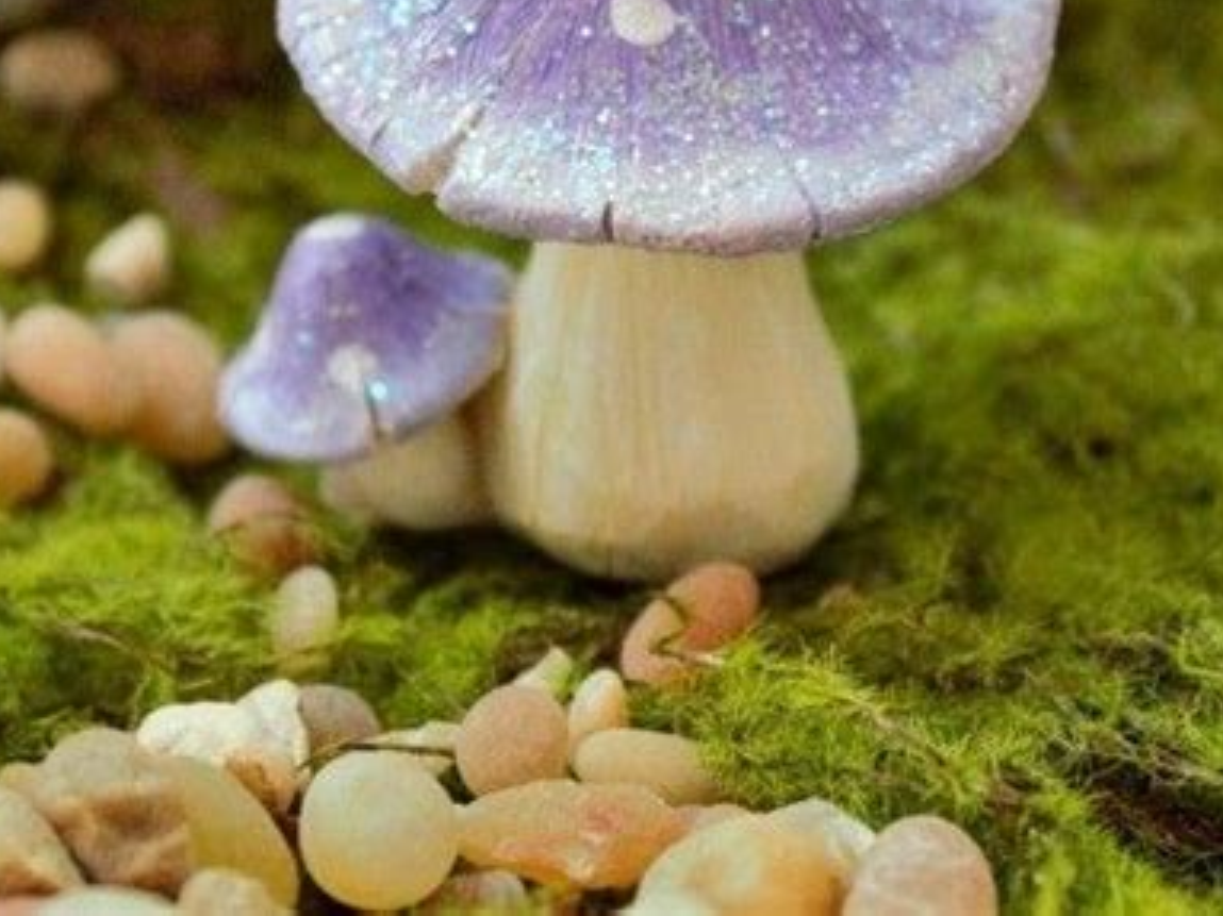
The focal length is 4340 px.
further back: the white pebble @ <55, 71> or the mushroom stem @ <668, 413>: the white pebble
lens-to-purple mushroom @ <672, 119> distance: 26.1 centimeters
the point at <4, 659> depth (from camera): 27.7 centimeters
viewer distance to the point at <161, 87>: 34.1 centimeters
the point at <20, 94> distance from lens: 33.6 centimeters
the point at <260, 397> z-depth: 28.5 centimeters
